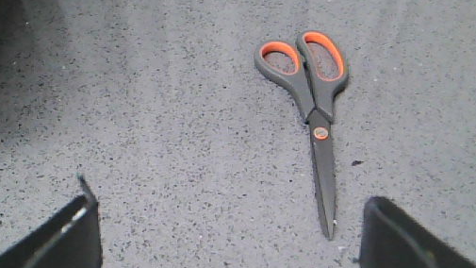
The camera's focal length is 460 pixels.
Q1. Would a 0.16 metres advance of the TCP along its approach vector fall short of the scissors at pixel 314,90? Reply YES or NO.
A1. YES

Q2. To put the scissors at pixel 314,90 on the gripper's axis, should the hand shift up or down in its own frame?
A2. down

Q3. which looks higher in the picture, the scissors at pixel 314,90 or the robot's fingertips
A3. the scissors at pixel 314,90

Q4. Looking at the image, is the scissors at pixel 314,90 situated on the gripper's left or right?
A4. right

